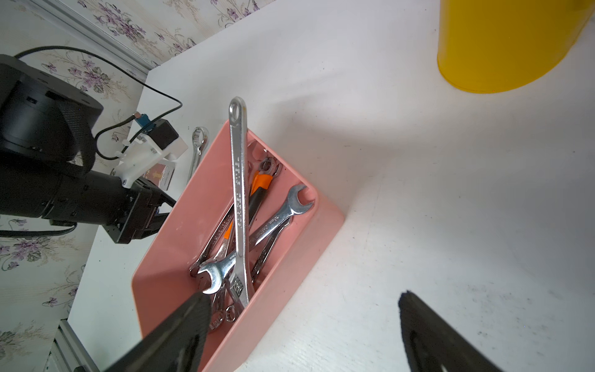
Fingertips: closer than 30 centimeters to the long adjustable wrench seen at [239, 199]?
yes

Does the pink storage box seen at [180, 206] lie on the left-hand or right-hand side of the gripper? Tell me briefly.
Pretty sure it's left.

how far away is the pink storage box seen at [180, 206] from the camera in this shot
Tell me briefly.
The pink storage box seen at [180, 206] sits about 27.2 centimeters away.

